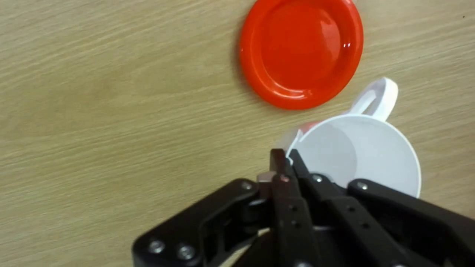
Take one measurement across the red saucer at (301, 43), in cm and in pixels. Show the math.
Actual span: about 13.2 cm
Opposite edges: (240, 54), (360, 54)
Span in the image = 360 - 240 = 120 px
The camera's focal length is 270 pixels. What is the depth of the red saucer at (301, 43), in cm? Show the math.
Distance = focal length * actual span / span in the image = 270 * 13.2 / 120 = 29.7 cm
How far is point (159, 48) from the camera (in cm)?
28.5
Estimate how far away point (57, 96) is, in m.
0.29
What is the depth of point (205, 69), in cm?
29.7
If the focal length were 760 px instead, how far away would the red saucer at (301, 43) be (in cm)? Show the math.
Distance = focal length * actual span / span in the image = 760 * 13.2 / 120 = 83.6 cm
